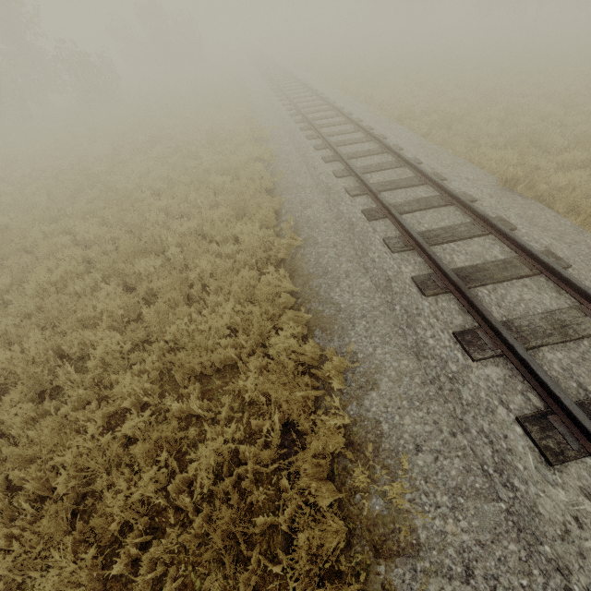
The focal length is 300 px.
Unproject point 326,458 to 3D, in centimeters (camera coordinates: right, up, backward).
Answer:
(35, -184, -334)

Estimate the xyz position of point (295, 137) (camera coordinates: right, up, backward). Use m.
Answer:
(0.02, 6.11, -11.41)

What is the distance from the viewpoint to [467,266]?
5.00m

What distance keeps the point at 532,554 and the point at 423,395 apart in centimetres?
156

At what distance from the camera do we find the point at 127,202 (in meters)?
9.14

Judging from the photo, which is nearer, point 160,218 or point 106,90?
point 160,218

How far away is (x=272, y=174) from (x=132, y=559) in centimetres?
934

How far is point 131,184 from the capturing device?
9609 millimetres

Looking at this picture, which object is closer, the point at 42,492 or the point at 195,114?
the point at 42,492

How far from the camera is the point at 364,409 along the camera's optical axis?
3693mm

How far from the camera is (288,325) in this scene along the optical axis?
15.6 ft

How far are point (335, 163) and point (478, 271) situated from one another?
574 centimetres

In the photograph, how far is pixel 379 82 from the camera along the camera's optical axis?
57.5 feet

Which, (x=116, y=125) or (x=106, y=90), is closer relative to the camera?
(x=116, y=125)

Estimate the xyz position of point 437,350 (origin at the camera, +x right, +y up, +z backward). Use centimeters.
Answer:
(191, -74, -399)

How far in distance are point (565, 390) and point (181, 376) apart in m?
5.06

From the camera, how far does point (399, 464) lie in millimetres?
3178

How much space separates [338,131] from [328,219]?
6.04 metres

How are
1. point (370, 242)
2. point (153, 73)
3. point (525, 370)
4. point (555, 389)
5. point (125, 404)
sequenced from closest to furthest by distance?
point (555, 389)
point (525, 370)
point (125, 404)
point (370, 242)
point (153, 73)

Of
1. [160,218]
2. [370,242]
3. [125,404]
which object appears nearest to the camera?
[125,404]

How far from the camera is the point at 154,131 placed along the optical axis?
14.6 m

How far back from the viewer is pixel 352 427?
3.64 metres

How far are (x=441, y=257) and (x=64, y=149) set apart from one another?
642 inches
